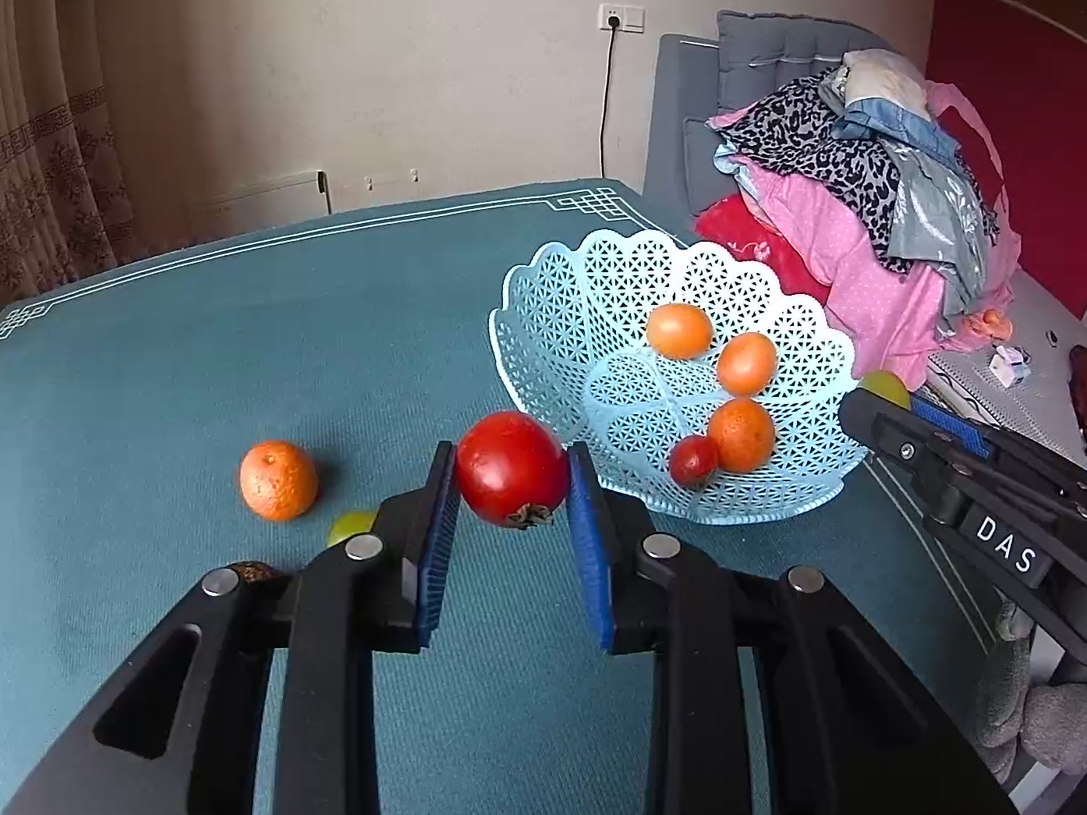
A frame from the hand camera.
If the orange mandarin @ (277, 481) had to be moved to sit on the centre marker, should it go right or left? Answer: right
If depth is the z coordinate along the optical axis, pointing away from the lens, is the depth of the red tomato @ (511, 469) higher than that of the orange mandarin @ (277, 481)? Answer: no
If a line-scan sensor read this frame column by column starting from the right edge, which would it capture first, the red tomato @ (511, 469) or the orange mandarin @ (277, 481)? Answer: the red tomato
